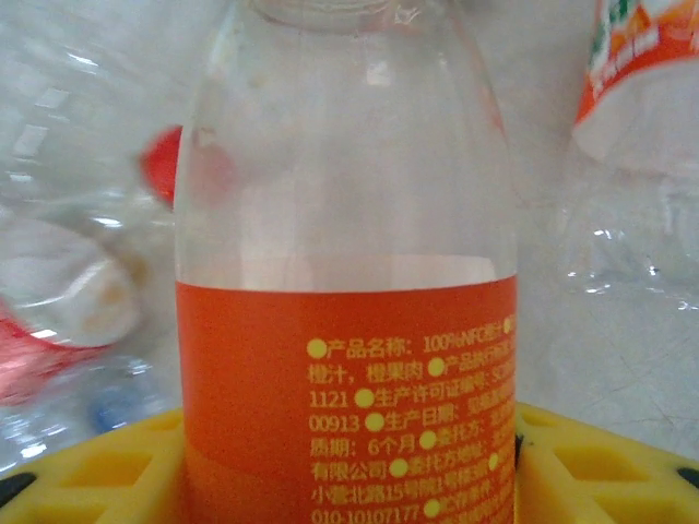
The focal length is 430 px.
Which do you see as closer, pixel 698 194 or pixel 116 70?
pixel 698 194

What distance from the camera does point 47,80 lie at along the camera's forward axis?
221 mm

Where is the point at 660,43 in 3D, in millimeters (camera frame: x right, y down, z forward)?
(70, -49, 94)

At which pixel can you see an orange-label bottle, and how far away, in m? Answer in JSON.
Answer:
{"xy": [344, 328], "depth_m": 0.054}

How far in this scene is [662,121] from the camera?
0.092 meters

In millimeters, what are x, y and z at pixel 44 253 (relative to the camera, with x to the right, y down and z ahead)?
(-114, -4, 162)

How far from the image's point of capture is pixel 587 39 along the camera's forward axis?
14.7 cm

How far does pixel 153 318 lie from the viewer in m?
0.199

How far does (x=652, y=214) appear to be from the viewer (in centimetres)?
14.1

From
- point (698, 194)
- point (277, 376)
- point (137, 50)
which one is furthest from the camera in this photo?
point (137, 50)

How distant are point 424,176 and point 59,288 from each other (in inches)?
6.18

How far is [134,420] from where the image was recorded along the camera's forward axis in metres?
0.201

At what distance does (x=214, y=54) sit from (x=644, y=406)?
21.5 cm

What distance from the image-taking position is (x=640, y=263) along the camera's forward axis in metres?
0.141

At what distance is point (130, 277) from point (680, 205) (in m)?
0.222

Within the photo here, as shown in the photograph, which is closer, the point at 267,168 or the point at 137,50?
the point at 267,168

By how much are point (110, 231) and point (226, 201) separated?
0.173 meters

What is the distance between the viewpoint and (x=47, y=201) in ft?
0.715
